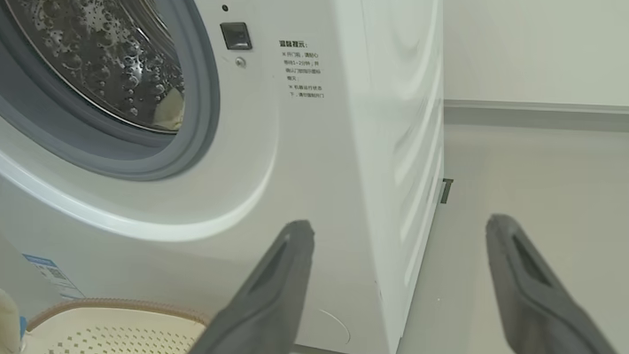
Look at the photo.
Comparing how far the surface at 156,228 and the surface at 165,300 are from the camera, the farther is the surface at 165,300.
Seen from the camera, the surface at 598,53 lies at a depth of 32 inches.
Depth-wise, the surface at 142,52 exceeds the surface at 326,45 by 16 inches.
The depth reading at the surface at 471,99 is 38 inches.
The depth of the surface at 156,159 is 20 inches.
